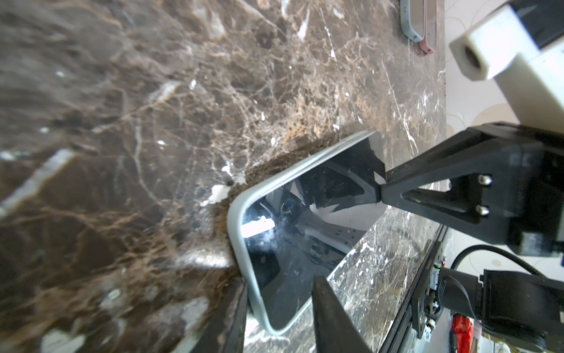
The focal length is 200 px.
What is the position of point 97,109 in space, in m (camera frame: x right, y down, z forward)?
(-0.057, -0.020, 0.062)

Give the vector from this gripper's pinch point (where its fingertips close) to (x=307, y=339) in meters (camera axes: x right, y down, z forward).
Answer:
(0.020, 0.053, 0.041)

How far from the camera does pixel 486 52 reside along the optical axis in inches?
4.56

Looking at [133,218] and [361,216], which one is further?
[361,216]

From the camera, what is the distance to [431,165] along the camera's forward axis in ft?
0.490

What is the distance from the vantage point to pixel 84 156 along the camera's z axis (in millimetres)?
60

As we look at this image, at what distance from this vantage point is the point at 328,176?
0.126 m

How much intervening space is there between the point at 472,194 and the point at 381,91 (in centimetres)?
12.3

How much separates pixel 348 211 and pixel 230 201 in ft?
0.297

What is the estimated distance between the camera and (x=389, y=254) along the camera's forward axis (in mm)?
238

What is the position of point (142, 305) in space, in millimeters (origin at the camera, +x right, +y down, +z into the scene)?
(-49, 43, 71)

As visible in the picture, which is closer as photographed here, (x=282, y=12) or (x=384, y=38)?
(x=282, y=12)

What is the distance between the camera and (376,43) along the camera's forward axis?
7.95 inches

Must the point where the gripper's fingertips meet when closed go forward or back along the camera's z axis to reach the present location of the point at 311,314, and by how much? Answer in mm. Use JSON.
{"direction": "forward", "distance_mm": 43}

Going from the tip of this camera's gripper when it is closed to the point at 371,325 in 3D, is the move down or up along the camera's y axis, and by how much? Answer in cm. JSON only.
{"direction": "down", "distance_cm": 9.5}

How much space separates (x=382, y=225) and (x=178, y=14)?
0.778ft

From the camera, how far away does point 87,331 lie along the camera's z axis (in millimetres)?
61

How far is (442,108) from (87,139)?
592 millimetres

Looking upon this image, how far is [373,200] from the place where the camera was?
17.3 centimetres

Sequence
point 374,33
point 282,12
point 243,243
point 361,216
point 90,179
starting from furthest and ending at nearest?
point 374,33 → point 361,216 → point 282,12 → point 243,243 → point 90,179

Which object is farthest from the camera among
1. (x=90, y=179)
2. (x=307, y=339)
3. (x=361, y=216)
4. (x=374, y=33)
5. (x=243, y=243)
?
(x=374, y=33)

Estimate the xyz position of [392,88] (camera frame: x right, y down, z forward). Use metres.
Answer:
(0.135, -0.098, 0.235)

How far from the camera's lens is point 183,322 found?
0.080m

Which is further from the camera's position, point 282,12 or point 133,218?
point 282,12

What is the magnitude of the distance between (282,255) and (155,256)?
0.183 ft

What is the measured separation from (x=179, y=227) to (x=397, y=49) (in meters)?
0.299

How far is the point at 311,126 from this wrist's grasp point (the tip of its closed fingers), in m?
0.094
